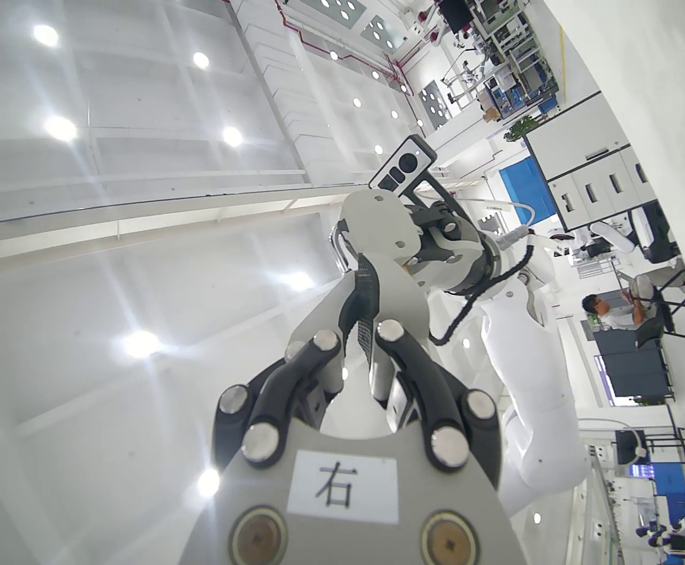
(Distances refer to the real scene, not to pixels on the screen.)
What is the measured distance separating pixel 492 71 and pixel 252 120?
423.1 centimetres

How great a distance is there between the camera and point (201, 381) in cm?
284.2

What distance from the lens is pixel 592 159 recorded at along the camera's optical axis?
4.999ft

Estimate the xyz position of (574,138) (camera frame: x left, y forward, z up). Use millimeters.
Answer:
(-1524, 1563, 830)

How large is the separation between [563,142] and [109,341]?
4028 millimetres

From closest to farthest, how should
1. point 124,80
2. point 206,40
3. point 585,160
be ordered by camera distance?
point 585,160, point 124,80, point 206,40

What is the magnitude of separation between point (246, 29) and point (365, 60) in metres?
2.821

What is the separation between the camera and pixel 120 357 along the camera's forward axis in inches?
91.21

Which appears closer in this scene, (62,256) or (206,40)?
(62,256)

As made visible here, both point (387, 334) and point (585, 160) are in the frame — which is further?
point (585, 160)

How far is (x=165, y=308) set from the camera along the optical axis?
286.0 cm

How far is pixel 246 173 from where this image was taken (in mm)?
3748

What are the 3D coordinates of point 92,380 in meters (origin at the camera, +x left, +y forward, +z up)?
(2.239, 2.150, -1.037)

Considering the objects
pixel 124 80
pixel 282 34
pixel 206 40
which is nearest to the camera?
pixel 124 80

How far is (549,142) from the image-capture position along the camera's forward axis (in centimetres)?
164.8

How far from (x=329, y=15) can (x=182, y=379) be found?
7077 millimetres

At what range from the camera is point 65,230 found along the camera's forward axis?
2175 millimetres

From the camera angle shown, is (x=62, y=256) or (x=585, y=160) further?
(x=62, y=256)

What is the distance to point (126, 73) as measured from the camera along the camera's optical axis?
10.237ft

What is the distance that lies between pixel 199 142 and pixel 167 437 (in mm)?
3576

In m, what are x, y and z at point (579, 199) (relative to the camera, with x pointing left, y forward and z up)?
(-1.583, 1.608, 0.442)

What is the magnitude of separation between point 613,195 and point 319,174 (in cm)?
352.6

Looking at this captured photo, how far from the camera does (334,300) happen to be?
10.8cm
